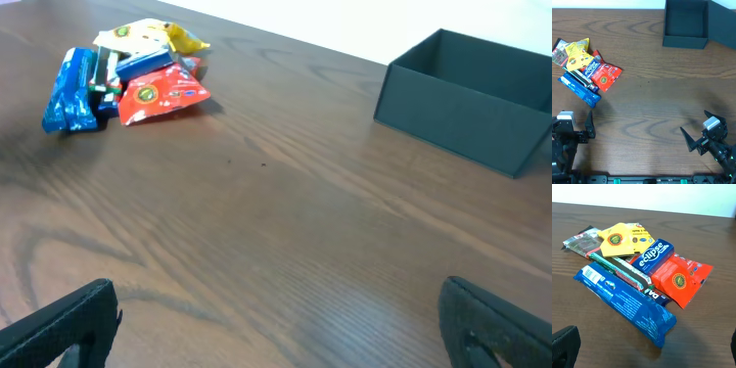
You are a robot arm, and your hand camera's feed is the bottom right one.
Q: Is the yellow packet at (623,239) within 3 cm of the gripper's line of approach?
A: No.
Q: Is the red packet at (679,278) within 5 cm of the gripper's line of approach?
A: No.
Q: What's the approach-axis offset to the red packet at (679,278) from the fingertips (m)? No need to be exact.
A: 0.19 m or so.
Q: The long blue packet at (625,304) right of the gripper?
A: No.
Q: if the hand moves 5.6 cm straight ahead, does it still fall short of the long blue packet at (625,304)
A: Yes.
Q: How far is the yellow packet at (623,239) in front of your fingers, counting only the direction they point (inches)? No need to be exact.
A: Close to 9 in.
